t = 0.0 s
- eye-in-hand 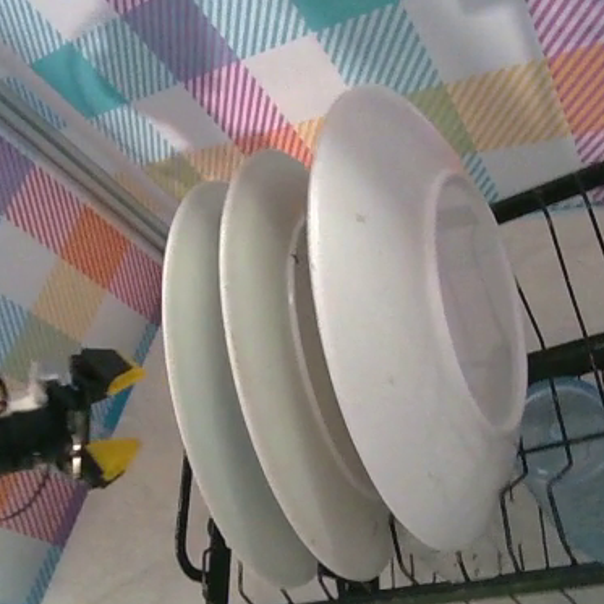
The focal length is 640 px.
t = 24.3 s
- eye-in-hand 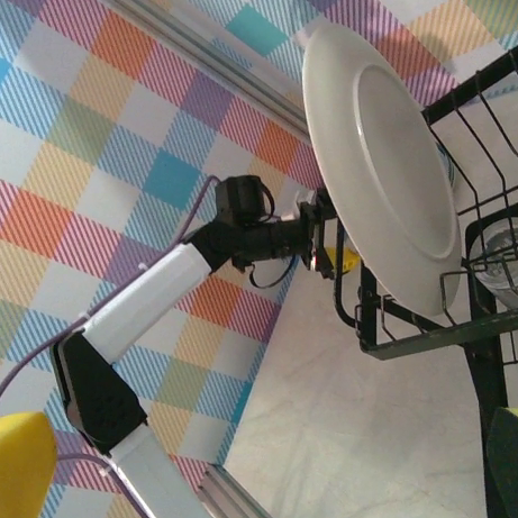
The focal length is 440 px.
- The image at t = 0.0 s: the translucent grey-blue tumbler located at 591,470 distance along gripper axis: 21.6 cm
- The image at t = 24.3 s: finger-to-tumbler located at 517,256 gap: 29.5 cm
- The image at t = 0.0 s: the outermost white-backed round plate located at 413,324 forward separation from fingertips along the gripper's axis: 12.8 cm
